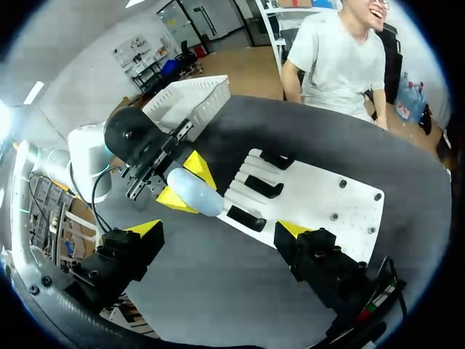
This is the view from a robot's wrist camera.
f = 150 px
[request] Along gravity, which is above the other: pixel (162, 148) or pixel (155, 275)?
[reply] pixel (162, 148)
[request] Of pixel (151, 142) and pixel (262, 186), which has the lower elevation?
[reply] pixel (262, 186)
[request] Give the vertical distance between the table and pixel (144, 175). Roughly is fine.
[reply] roughly 6in
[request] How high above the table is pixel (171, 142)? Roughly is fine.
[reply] roughly 6in
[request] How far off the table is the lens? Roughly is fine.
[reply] roughly 10in
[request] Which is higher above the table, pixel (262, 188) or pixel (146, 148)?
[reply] pixel (146, 148)
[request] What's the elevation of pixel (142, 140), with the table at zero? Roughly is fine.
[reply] roughly 7in
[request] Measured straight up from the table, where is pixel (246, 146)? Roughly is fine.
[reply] roughly 0in
